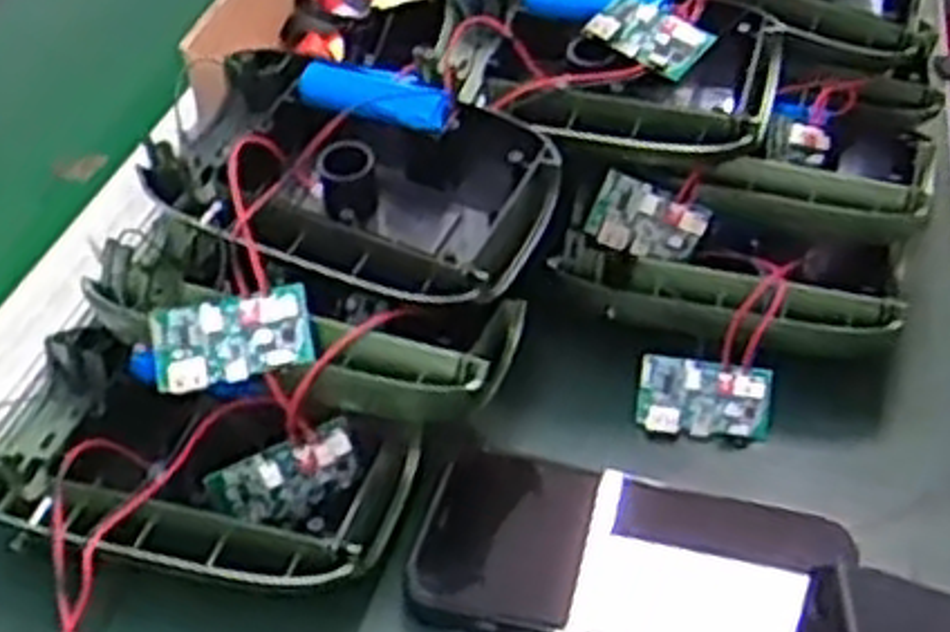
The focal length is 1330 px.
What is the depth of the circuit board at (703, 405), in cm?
56.5
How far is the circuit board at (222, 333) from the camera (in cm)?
48.1
